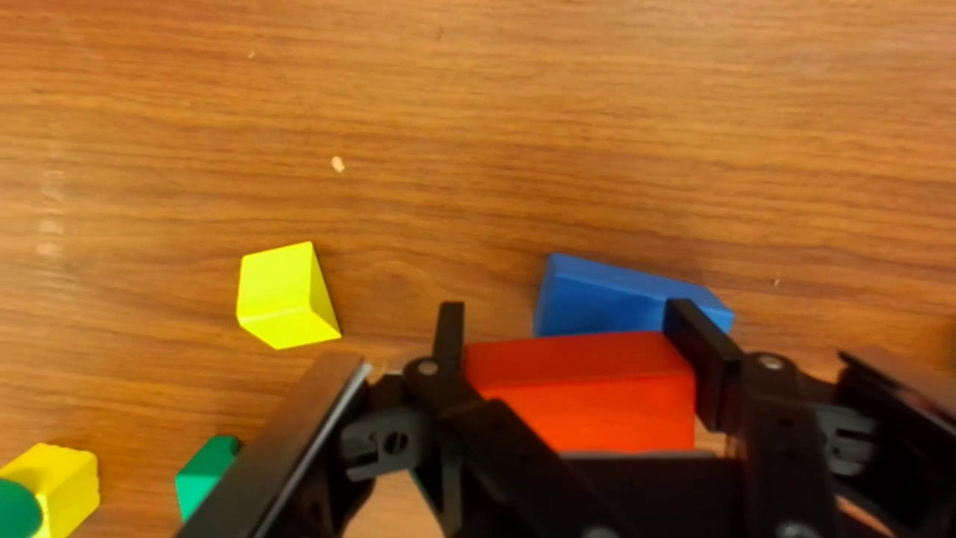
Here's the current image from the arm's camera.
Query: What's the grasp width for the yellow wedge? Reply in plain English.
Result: From the image, the width of the yellow wedge is estimated at 0.033 meters.
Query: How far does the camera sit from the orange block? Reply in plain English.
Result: The z-distance from the camera to the orange block is 0.147 meters.
